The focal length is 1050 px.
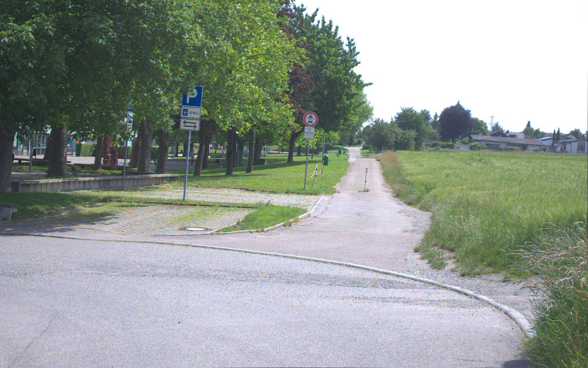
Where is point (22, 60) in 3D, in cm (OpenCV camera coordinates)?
(-579, -255, 2254)

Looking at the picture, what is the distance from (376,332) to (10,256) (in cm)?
974

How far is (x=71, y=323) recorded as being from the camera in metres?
10.4

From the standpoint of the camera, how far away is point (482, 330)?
1014 cm

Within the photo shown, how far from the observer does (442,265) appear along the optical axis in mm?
16325

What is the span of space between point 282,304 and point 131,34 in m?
14.6

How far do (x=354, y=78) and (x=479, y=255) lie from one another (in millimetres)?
63086

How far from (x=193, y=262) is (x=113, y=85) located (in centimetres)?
1095

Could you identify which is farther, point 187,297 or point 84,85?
point 84,85

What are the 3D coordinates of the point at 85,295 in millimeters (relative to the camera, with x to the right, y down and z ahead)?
(-2469, 1371, 12571)

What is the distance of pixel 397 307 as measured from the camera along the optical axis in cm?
1180

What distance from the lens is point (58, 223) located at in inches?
980

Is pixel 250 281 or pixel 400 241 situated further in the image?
pixel 400 241

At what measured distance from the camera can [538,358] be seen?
8126 mm

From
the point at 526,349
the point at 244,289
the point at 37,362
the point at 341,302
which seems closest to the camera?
the point at 37,362

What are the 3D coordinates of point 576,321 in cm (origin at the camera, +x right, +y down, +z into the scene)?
(192, 95, 707)

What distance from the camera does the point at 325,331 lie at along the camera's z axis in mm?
9991

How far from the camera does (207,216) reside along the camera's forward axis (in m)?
27.1

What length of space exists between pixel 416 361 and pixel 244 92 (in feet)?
130

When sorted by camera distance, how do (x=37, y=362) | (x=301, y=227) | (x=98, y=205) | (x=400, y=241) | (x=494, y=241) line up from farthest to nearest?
(x=98, y=205) → (x=301, y=227) → (x=400, y=241) → (x=494, y=241) → (x=37, y=362)

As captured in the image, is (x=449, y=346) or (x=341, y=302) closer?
(x=449, y=346)

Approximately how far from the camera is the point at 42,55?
76.9 feet

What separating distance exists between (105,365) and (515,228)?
9.31 meters
